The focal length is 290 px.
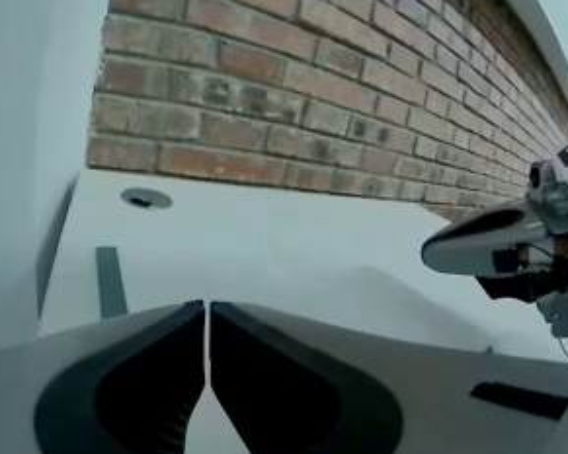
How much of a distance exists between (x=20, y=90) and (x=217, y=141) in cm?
33.2

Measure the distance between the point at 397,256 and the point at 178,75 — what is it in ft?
1.373

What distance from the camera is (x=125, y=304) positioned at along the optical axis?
7.27 inches

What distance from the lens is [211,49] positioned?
389 millimetres

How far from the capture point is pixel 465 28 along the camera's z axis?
694 millimetres

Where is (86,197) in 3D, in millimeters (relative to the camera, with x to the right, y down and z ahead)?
(-230, -28, 297)

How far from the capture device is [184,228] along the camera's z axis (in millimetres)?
316

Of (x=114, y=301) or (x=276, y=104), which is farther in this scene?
(x=276, y=104)

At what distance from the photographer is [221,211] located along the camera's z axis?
1.303 ft

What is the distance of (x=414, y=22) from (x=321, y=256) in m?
0.603

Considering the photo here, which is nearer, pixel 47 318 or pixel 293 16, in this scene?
pixel 47 318

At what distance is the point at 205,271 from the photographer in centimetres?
25.8

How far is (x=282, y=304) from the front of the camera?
0.251m

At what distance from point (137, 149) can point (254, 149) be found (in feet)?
0.671

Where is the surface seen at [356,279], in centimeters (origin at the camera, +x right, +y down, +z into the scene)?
(7.9, 5.8, 33.6)

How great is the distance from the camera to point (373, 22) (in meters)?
0.525

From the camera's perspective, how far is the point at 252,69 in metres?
0.438

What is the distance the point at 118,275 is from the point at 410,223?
23.14 inches

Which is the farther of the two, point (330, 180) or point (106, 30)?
point (330, 180)

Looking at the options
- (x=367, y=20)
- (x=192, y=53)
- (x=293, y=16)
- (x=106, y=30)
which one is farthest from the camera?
(x=367, y=20)

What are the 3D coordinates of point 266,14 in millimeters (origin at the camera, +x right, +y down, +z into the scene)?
(-13, -343, 407)

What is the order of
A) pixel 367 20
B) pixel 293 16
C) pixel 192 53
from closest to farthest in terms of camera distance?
pixel 192 53 < pixel 293 16 < pixel 367 20

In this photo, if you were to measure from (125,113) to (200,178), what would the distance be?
0.165 metres
